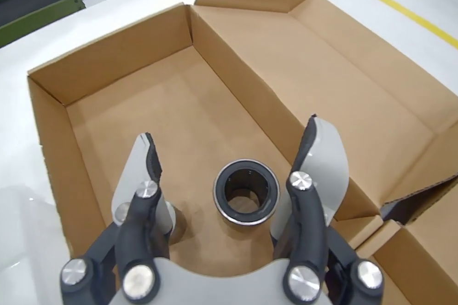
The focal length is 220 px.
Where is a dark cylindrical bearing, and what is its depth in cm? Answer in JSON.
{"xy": [244, 176], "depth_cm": 19.0}
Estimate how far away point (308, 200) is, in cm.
8.0
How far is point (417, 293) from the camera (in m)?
0.174
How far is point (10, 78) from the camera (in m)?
0.336
